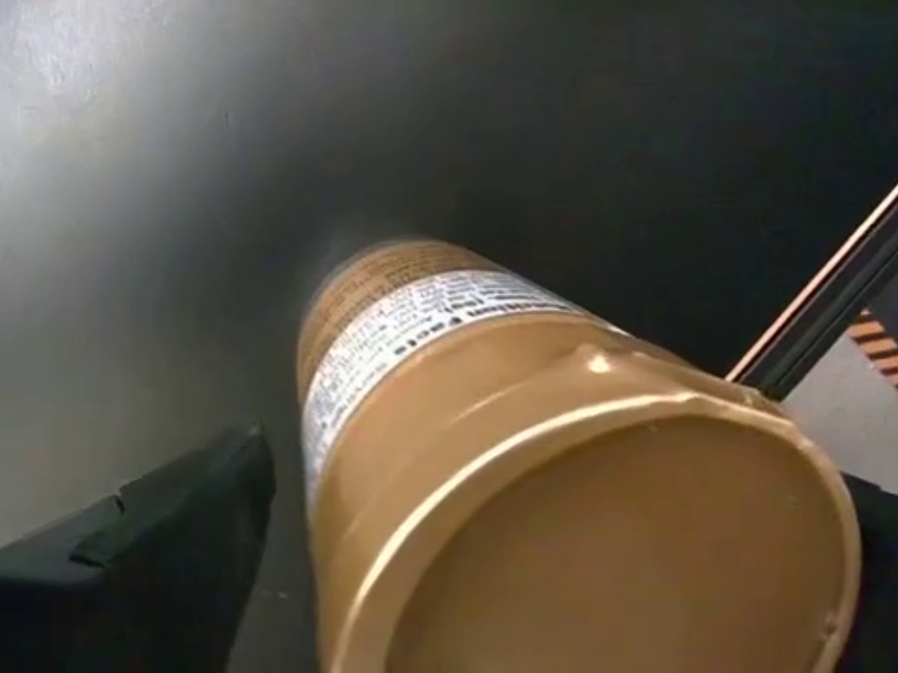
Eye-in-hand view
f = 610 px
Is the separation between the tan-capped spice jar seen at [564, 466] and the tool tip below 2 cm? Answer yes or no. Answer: No
